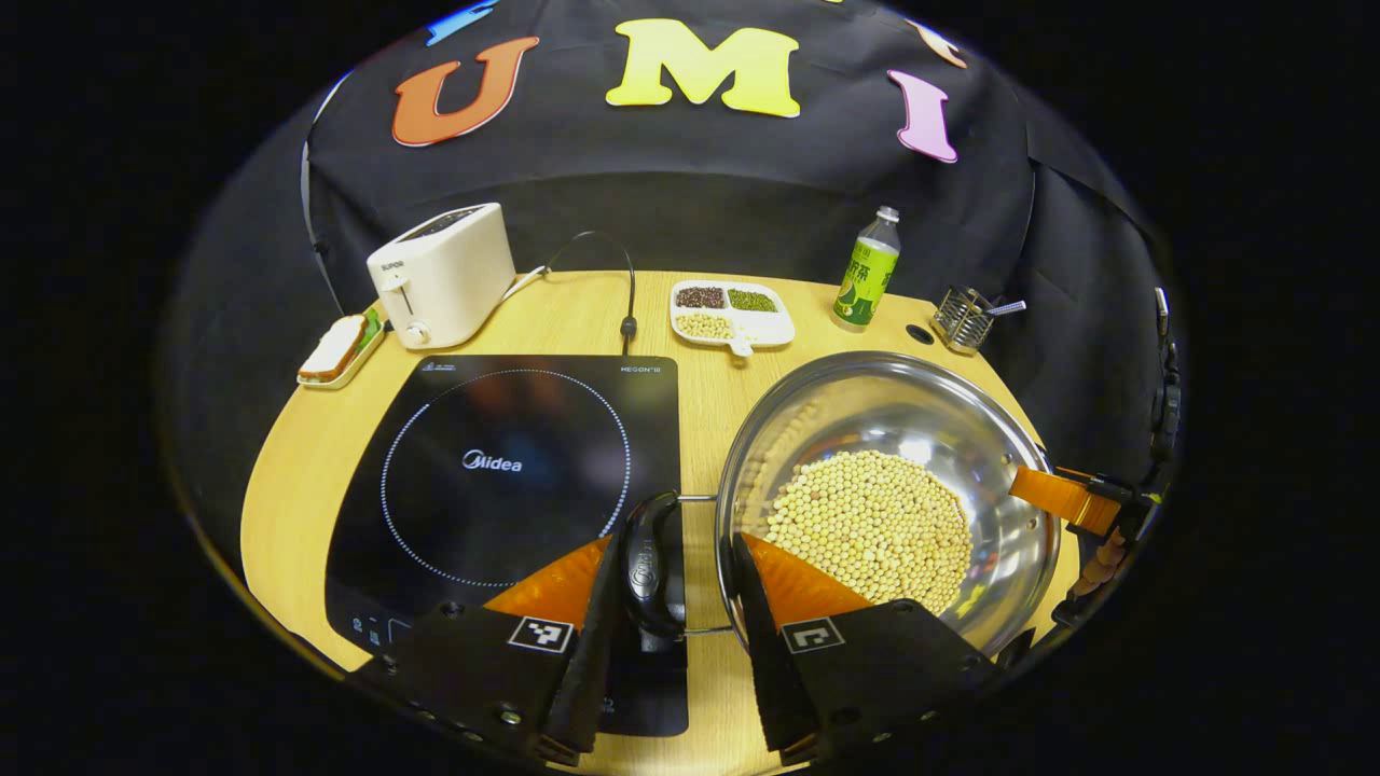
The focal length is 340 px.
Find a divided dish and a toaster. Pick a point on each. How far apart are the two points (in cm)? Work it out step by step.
Divided dish: at (733, 315), depth ≈ 38.1 cm
Toaster: at (442, 275), depth ≈ 27.5 cm
Difference across the image ≈ 31.3 cm
Depth difference = 38.1 - 27.5 = 10.6 cm
Total distance = √(difference across the image² + depth difference²) = √(31.3² + 10.6²) = 33.0 cm
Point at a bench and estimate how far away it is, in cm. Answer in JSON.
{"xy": [701, 388], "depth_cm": 31.0}
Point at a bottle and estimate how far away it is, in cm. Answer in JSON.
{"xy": [868, 269], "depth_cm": 33.8}
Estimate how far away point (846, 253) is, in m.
0.570
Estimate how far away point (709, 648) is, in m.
0.144
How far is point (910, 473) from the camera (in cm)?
21.6
